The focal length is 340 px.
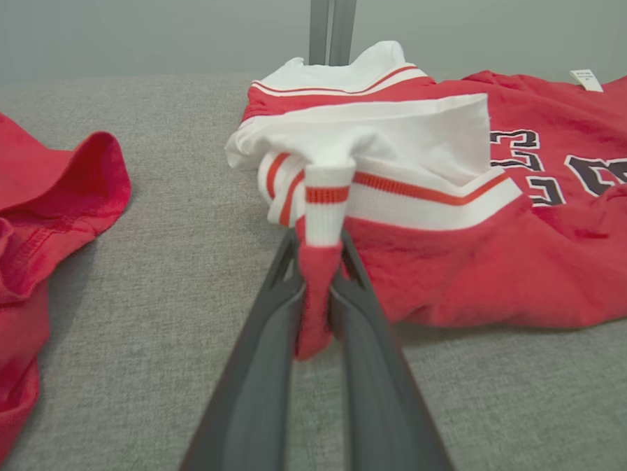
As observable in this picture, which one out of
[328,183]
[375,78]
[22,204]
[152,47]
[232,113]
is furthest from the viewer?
[152,47]

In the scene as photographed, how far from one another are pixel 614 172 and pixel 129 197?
308 mm

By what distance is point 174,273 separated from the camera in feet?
0.526

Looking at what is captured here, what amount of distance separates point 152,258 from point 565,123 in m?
0.298

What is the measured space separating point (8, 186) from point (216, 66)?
558mm

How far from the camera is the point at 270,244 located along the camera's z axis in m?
0.174

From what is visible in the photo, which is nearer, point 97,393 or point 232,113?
point 97,393

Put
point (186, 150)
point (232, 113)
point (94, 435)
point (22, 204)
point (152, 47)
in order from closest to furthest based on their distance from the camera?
point (94, 435) → point (22, 204) → point (186, 150) → point (232, 113) → point (152, 47)

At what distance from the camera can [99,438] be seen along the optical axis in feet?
0.388

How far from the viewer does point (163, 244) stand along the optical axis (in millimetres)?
170

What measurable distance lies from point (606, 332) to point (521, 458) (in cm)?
7.5

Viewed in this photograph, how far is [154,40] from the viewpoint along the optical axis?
0.571 meters

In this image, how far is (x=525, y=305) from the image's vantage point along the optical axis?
0.145 metres

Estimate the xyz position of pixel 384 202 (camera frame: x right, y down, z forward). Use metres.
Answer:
(0.022, -0.011, 0.109)

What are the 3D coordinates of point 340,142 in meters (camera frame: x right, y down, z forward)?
(0.007, -0.024, 0.089)

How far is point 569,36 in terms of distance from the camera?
68.9 centimetres

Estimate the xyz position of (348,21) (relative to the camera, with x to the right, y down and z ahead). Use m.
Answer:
(0.064, -0.388, 0.602)

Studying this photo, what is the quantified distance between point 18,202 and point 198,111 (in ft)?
0.507

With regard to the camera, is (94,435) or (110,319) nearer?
(94,435)

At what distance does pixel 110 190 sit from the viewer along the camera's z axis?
182mm

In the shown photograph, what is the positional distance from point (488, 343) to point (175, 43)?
0.662 meters

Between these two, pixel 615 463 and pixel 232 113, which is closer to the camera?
pixel 615 463

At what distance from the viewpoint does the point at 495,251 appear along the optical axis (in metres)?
0.143
